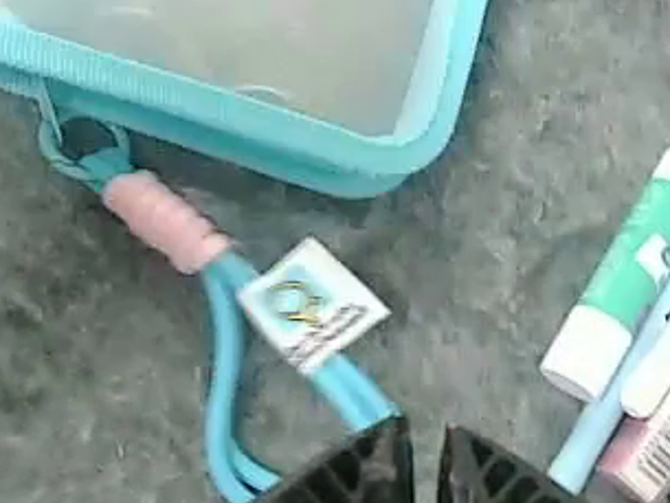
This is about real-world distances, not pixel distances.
the spot at pixel x=168, y=231 ↔ the spot at pixel x=27, y=130 distance: 49 mm
the spot at pixel x=365, y=135 depth from viewpoint: 300 mm
sensor-to-spot at pixel x=113, y=363 distance: 282 mm
